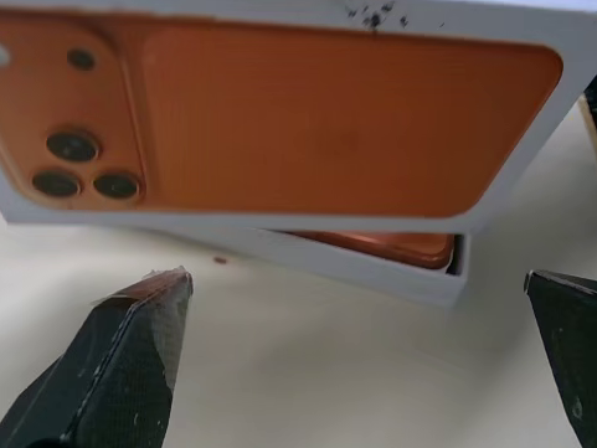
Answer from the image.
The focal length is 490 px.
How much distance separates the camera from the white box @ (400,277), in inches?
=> Its depth is about 8.2 in.
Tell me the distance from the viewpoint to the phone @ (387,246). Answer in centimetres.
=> That's 20.3 cm.
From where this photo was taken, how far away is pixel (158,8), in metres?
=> Depth: 0.108 m.
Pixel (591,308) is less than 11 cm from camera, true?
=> yes
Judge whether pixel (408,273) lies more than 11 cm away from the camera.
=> yes
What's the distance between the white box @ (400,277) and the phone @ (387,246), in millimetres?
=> It comes to 17 mm.
